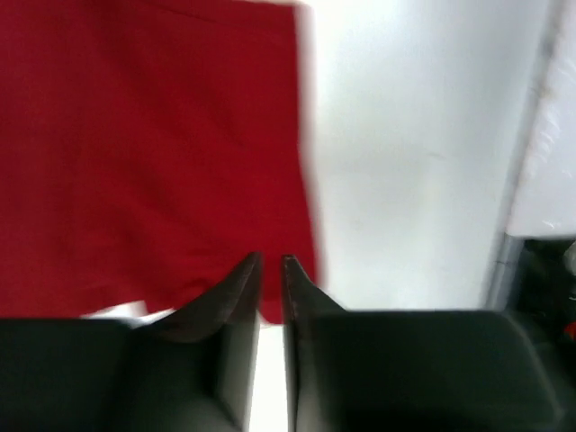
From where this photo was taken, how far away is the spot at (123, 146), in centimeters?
roughly 19.7cm
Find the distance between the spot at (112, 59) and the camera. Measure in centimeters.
roughly 17.8cm
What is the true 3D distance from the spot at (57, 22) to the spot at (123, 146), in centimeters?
roughly 6.5cm
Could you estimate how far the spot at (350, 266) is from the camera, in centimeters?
roughly 22.5cm
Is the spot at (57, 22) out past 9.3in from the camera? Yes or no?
no
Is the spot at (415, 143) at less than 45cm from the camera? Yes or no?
yes
